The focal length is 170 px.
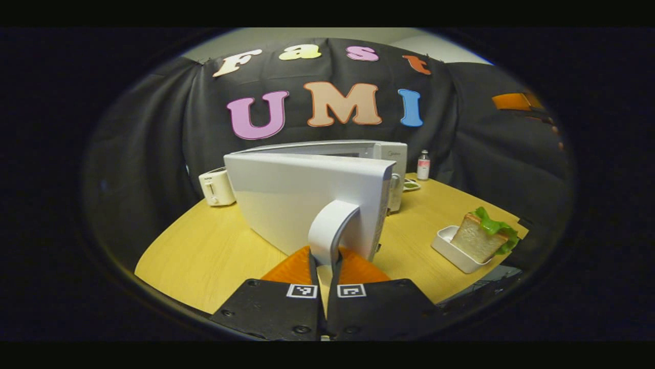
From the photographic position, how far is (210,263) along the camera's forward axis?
0.252 m

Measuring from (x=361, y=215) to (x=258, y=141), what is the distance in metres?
0.716

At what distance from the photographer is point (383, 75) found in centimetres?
61.5

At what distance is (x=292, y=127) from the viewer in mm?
681

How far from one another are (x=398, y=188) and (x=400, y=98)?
635mm

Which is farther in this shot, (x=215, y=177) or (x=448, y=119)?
(x=448, y=119)

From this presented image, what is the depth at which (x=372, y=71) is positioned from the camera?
60.7 cm

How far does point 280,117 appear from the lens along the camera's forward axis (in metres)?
0.654

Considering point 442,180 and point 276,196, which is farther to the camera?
point 442,180

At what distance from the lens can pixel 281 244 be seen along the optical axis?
26.8 centimetres

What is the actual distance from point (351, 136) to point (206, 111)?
0.759 m

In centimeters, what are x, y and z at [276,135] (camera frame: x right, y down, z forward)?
(-23.2, -26.9, 68.6)

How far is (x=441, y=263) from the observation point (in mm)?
228

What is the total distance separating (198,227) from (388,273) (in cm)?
53.8

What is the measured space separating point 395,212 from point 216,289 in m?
0.493

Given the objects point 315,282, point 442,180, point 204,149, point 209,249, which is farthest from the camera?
point 442,180

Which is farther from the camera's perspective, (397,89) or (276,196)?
(397,89)

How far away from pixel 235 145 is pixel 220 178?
0.259 meters

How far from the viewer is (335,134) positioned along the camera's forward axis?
719 mm

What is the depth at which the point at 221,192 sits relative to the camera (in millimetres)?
525

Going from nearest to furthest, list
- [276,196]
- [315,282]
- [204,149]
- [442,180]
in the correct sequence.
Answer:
[315,282]
[276,196]
[204,149]
[442,180]

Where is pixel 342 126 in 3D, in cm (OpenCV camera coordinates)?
(6.7, -31.9, 70.7)

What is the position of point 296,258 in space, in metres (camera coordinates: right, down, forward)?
(-0.024, 0.062, 0.115)
